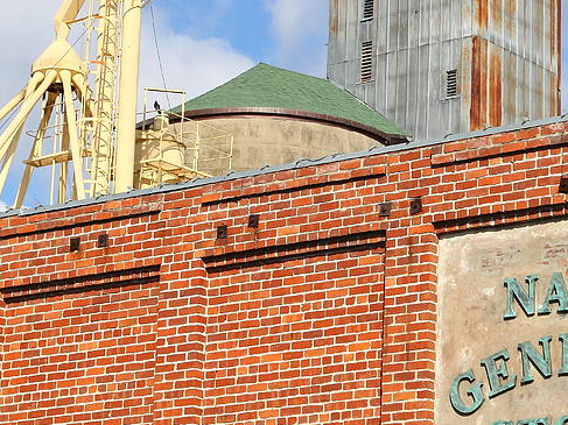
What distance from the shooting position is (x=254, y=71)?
3968 centimetres

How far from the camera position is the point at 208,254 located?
19.8 meters

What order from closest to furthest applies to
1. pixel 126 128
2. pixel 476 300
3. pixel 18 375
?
pixel 476 300 → pixel 18 375 → pixel 126 128

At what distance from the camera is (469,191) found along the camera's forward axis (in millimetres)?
17982

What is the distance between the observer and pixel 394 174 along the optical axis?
61.0ft

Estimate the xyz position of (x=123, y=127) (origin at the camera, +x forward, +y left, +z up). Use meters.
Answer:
(36.07, 3.30, 1.75)

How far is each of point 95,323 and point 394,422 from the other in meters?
4.47

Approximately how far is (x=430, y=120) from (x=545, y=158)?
23.4 m

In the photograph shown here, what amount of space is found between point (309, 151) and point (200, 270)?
1664 cm

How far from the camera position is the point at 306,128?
36.6m

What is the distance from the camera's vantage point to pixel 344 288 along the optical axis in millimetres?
18694

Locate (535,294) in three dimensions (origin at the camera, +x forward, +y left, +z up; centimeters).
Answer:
(1724, -249, -81)

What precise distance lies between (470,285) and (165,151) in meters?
19.3

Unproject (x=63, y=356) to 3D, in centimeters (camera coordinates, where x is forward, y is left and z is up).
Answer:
(2071, 259, -170)

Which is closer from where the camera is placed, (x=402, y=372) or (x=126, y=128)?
(x=402, y=372)

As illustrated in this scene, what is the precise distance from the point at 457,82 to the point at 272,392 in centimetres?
2286

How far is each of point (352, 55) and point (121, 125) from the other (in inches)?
341

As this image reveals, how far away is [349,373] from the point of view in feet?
60.2

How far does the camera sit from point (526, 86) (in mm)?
42034

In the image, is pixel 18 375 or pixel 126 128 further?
pixel 126 128

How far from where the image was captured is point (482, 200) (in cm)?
1784

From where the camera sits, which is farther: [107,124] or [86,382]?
[107,124]

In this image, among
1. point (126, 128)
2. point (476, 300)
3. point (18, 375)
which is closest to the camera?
point (476, 300)
